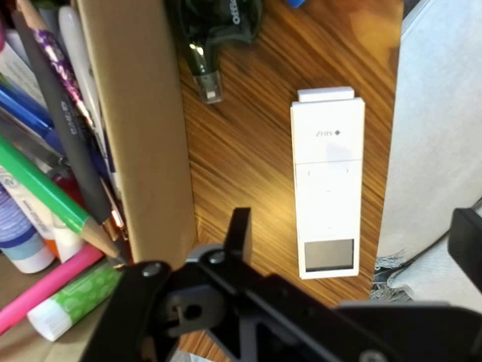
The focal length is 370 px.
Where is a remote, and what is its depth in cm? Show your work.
Location: (328, 201)
Endpoints: (293, 184), (362, 181)
Size in the image = sqrt((362 - 293)**2 + (184 - 181)**2) = 69 px
Real size ~ 4.3 cm
Distance from the camera = focal length * real size / size in the image = 370 * 4.3 / 69 = 23.1 cm
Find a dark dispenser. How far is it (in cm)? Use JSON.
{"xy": [224, 24], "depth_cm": 19.2}
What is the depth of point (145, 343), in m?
0.083
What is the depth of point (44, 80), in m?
0.161
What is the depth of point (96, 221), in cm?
17.1
